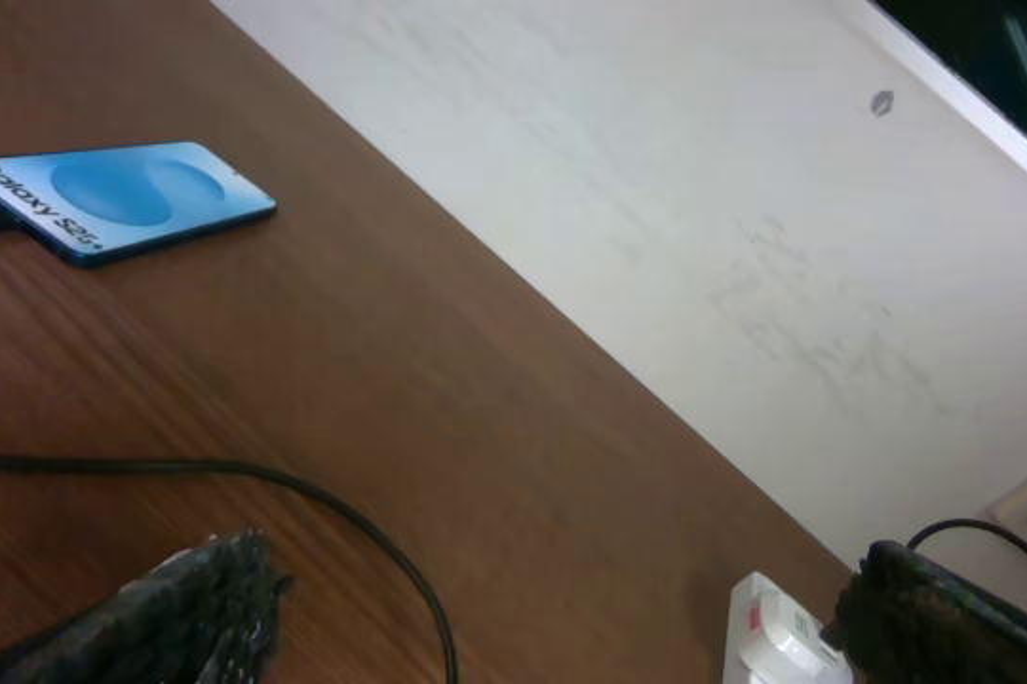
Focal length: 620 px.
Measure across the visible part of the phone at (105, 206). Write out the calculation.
Physical size ≈ 15.2 cm
Edges: (10, 214), (262, 193)
Size in pixels = sqrt((262 - 10)^2 + (214 - 193)^2) = 253 px
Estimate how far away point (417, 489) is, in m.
0.338
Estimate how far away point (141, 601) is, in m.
0.069
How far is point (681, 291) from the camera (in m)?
0.611
